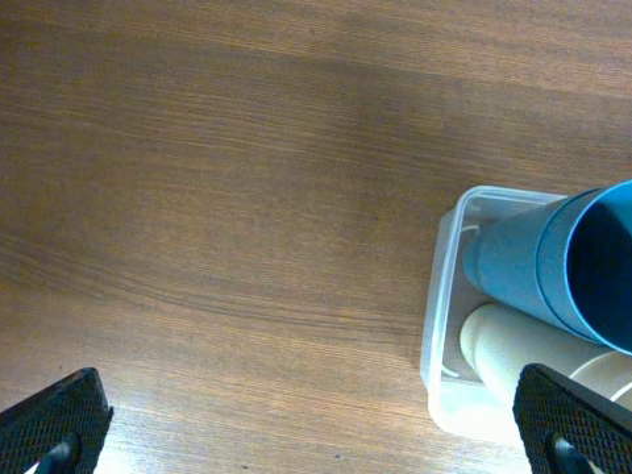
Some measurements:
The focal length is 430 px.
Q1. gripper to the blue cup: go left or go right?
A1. right

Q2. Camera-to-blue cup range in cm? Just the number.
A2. 29.1

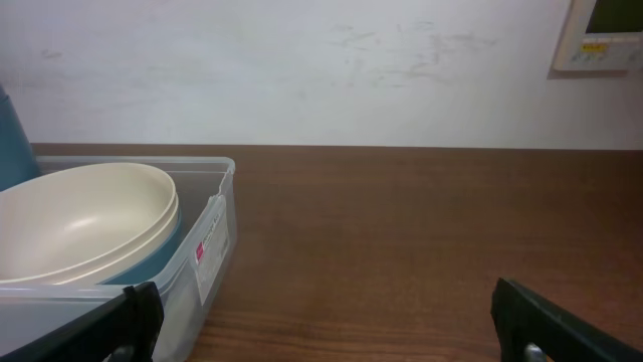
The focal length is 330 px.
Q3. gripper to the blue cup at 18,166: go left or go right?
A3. left

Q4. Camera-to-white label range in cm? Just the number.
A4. 28.6

